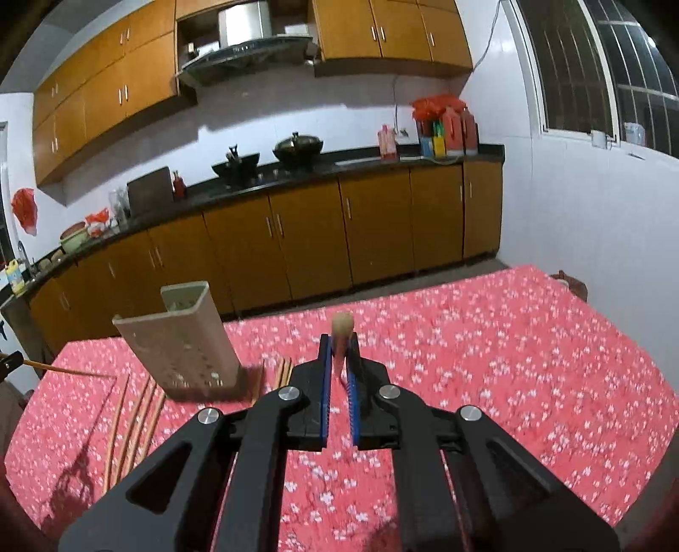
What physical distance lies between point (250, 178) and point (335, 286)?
860mm

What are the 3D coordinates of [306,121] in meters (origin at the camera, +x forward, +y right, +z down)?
(1.651, -0.234, -1.112)

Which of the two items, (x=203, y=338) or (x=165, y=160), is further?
(x=165, y=160)

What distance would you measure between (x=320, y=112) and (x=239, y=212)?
3.268ft

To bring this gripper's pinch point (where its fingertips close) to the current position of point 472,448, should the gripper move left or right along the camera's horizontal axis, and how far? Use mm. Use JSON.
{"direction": "right", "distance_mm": 31}

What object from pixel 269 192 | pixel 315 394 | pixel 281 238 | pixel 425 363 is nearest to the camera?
pixel 315 394

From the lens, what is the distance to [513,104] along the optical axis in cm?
113.2

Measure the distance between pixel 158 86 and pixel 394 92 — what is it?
170.1 cm

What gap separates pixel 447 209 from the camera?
4.997ft

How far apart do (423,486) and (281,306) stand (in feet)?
5.401

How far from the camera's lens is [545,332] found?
0.307 metres

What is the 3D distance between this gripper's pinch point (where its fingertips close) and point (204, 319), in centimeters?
18.8

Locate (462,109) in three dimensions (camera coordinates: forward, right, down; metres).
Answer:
(1.503, 0.921, -1.235)

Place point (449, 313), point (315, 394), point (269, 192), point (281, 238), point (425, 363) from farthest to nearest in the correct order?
point (281, 238) > point (269, 192) > point (449, 313) > point (425, 363) > point (315, 394)

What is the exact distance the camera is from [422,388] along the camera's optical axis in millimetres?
278

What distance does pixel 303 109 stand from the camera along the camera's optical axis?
1608mm

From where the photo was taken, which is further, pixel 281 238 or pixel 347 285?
pixel 347 285

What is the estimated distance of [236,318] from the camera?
5.211ft

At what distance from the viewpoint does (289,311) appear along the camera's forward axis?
1.578 m

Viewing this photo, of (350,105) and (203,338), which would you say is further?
(350,105)

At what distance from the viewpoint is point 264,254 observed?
1.437 meters

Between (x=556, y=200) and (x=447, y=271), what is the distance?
919 mm

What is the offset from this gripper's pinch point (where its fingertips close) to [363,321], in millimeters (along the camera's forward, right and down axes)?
(285, 38, 36)

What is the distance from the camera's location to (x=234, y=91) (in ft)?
4.735

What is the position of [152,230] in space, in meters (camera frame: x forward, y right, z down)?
(1.222, -1.077, -0.262)

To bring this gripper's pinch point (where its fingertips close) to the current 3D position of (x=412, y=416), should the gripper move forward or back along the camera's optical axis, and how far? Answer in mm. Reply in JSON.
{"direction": "back", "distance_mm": 68}

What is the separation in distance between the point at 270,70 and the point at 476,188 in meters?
1.677
